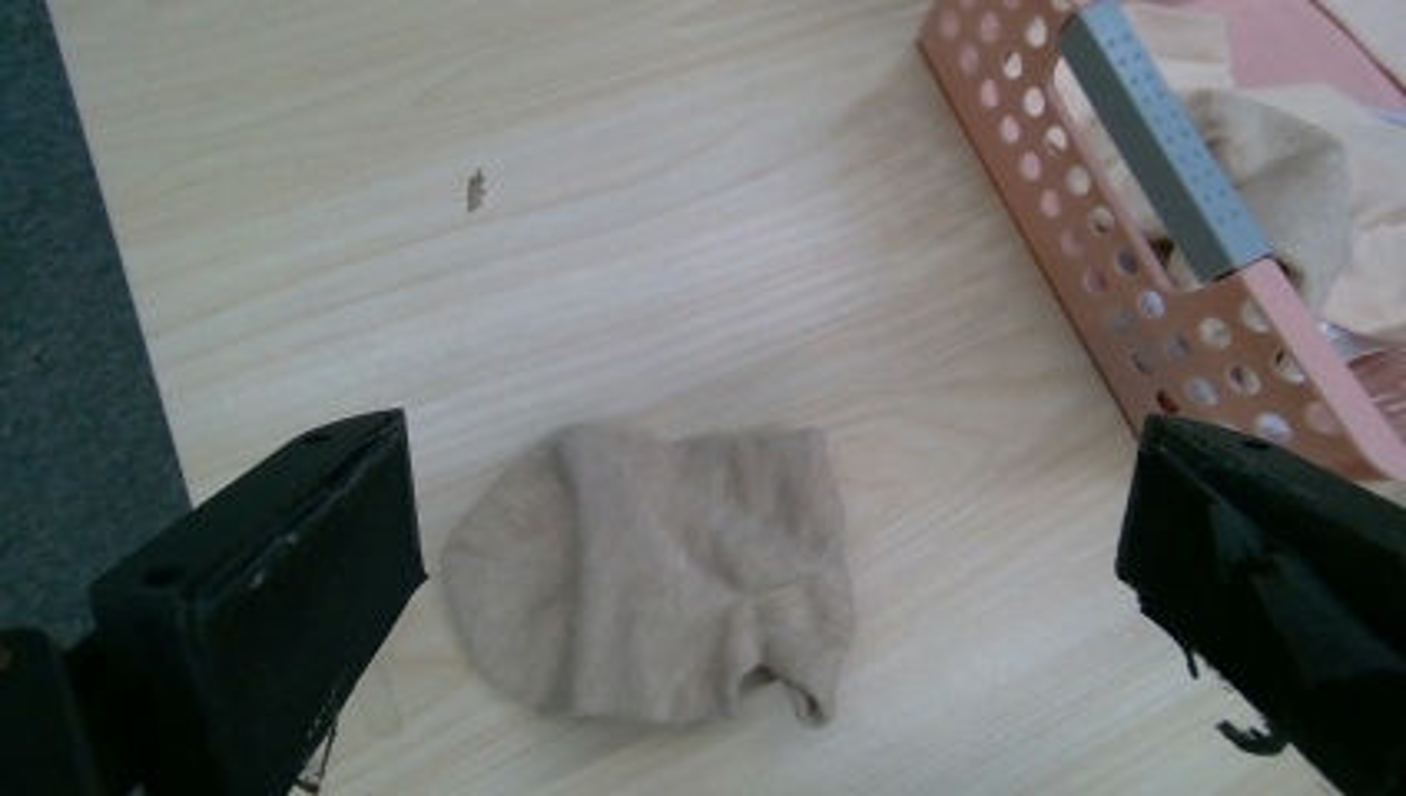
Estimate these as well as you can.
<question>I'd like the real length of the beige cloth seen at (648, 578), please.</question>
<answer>12.1 cm</answer>
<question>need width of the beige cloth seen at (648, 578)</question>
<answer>8.4 cm</answer>
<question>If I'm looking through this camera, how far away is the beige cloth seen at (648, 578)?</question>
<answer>22.1 cm</answer>
